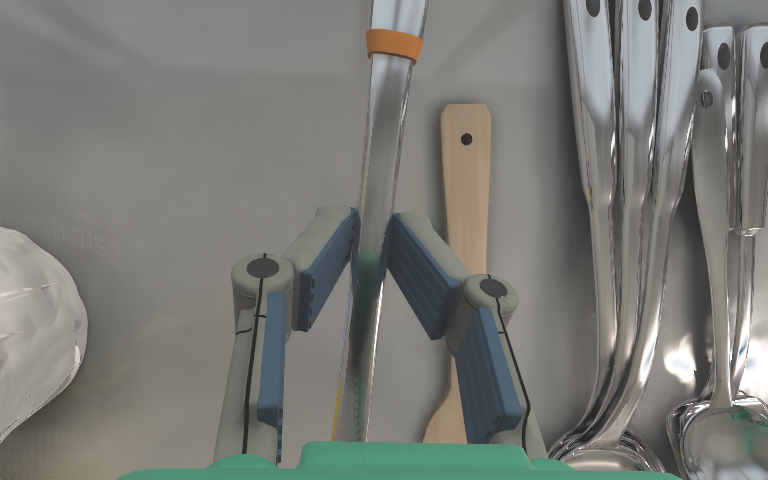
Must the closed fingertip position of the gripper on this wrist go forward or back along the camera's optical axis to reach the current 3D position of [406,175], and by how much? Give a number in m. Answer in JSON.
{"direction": "forward", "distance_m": 0.089}

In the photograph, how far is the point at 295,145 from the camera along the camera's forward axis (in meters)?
0.20

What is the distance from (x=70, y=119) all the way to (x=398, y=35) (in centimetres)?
18.2

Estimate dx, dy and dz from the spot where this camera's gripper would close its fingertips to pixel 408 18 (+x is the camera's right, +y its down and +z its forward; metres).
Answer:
(0.012, -0.076, -0.010)

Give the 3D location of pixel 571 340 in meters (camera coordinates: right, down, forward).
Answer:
(0.130, 0.070, 0.249)

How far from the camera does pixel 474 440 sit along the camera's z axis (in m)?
0.08

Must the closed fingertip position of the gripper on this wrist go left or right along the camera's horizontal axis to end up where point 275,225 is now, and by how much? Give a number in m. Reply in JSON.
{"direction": "left", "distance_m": 0.059}

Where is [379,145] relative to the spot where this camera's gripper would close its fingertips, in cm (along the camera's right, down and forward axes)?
(0.3, -3.6, -0.4)

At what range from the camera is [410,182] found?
0.710ft

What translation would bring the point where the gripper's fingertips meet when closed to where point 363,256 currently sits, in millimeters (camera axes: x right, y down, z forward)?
(-3, 3, 0)

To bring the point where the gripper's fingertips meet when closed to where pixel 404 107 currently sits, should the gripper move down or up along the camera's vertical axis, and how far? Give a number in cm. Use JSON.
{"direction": "up", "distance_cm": 4.9}

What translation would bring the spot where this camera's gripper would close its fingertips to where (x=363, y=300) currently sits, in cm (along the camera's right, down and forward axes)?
(-0.3, 1.9, 0.2)

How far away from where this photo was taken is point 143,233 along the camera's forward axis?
200mm

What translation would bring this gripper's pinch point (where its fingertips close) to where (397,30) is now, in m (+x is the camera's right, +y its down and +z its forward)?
(0.009, -0.072, -0.010)

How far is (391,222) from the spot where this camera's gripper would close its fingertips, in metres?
0.01

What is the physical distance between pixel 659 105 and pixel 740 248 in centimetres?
11.8

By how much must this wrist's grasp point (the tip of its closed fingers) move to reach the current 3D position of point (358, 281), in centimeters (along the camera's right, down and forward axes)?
(-0.5, 1.2, 0.1)

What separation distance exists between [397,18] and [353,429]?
0.475 feet

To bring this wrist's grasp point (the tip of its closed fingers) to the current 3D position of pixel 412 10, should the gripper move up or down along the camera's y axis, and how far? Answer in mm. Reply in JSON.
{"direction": "up", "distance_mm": 78}

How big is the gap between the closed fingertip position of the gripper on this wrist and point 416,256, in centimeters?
2.0
